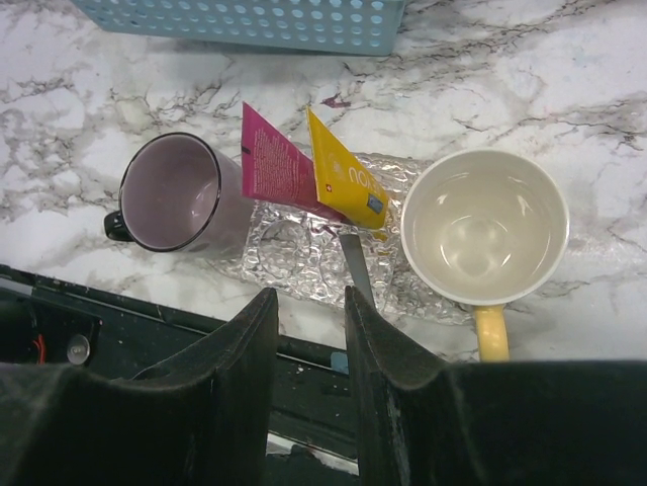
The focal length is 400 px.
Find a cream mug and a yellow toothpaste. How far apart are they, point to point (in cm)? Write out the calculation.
Cream mug: at (483, 228), depth ~ 28.6 cm
Yellow toothpaste: at (347, 187), depth ~ 20.2 cm
Difference across the image ~ 10.5 cm
Depth difference = 28.6 - 20.2 = 8.4 cm
Distance = sqrt(difference across the image**2 + depth difference**2) = sqrt(10.5**2 + 8.4**2) = 13.4 cm
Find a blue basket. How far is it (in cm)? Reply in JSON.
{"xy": [331, 25], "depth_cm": 30.5}
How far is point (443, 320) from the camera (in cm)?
29.7
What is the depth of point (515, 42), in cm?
30.9
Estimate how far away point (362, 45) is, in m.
0.325
